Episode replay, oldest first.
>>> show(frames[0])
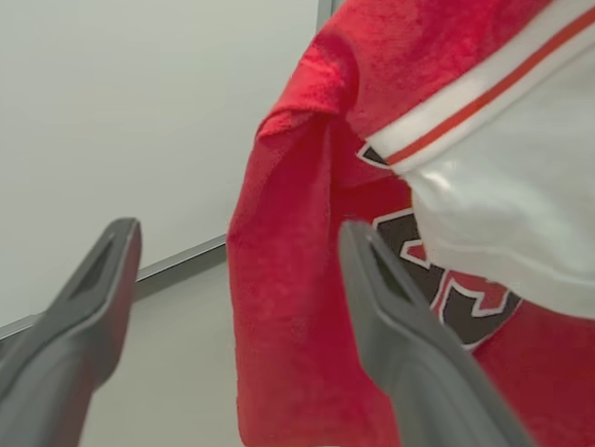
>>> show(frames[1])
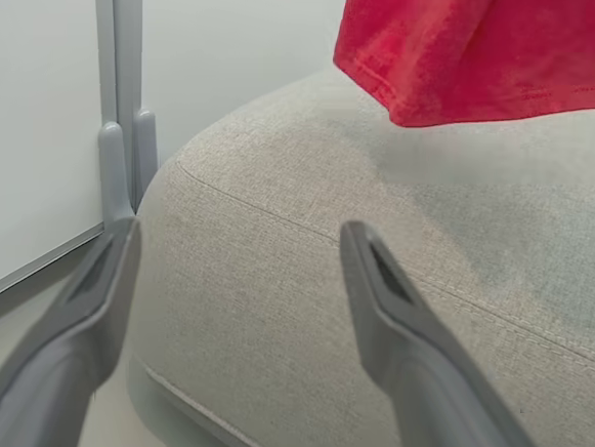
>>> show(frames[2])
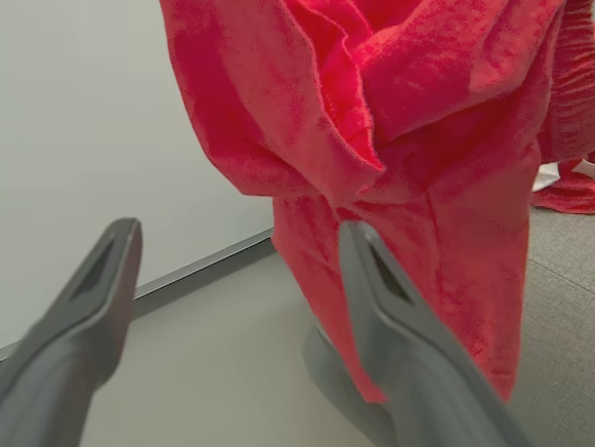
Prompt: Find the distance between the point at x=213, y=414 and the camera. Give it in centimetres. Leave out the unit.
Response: 65.9

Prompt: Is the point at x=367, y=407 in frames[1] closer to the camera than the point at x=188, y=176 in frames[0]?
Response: Yes

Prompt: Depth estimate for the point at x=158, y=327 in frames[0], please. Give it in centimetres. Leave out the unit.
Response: 74.8

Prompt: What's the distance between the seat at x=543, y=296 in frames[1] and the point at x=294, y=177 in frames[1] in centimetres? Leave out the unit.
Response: 18.6

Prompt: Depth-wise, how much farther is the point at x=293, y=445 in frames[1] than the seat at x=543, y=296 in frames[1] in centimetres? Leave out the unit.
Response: 8.4

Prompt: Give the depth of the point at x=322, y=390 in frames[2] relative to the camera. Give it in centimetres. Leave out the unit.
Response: 70.8

